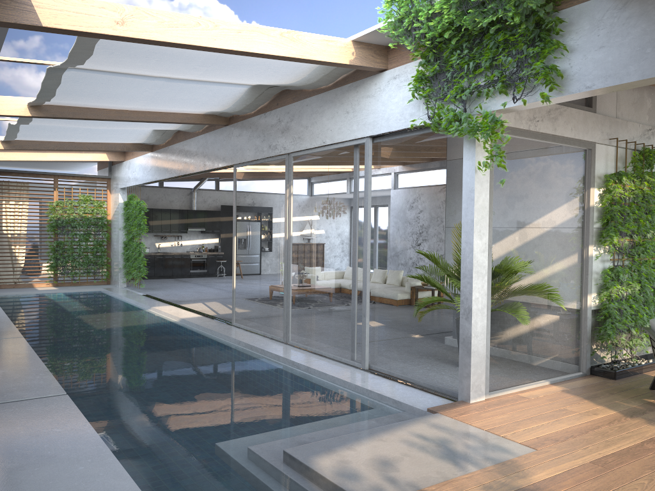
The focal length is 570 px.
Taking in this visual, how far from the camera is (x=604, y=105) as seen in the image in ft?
21.5

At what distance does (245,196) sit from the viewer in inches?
364

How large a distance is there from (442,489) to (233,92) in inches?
246

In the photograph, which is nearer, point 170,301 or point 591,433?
point 591,433

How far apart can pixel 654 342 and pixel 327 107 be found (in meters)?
4.56

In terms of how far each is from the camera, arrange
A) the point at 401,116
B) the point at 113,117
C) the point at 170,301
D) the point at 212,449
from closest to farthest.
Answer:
the point at 212,449, the point at 401,116, the point at 113,117, the point at 170,301

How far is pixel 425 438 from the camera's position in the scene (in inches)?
174

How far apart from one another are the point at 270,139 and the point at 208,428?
487cm

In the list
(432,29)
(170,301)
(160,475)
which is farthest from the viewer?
(170,301)

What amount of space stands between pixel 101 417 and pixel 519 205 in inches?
176

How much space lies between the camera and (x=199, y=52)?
5833 mm

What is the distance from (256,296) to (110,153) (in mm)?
8349

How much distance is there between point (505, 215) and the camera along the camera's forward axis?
563 cm

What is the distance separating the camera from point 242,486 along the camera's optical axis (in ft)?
12.3

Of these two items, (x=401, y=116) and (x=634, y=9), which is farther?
(x=401, y=116)

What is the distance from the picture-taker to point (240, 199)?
9.42m

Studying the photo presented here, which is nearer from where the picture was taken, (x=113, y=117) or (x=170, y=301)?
(x=113, y=117)

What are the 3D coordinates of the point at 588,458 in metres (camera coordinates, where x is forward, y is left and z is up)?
(4.05, -1.87, -1.52)

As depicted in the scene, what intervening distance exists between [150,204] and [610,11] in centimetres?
1659

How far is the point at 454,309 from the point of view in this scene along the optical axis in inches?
222

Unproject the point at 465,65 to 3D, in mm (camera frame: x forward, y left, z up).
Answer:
(5113, -1248, 1623)

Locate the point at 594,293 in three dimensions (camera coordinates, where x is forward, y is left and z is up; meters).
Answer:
(6.54, -3.08, -0.55)

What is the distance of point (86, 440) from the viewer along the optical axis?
430 centimetres
